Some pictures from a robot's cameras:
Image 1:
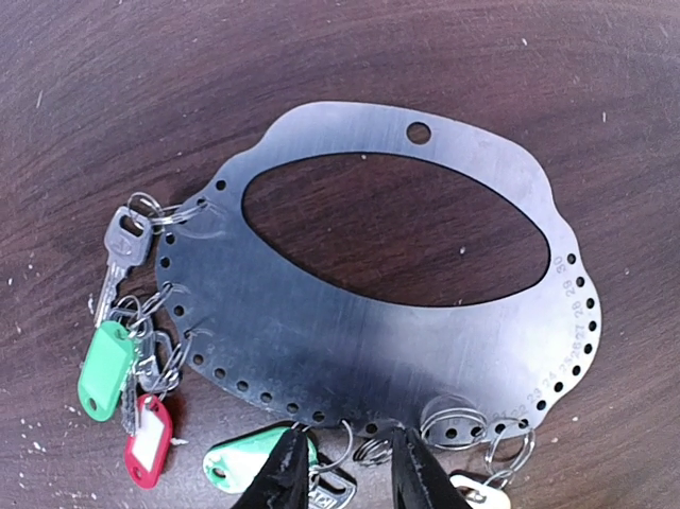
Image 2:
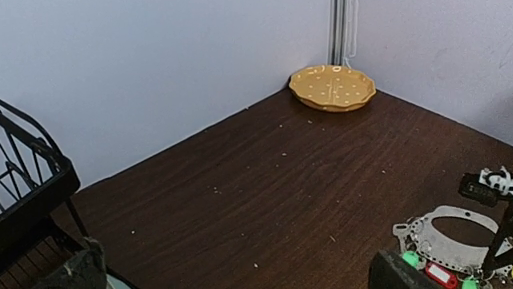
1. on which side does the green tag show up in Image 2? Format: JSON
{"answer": "right"}
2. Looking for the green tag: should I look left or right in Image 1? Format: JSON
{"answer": "left"}
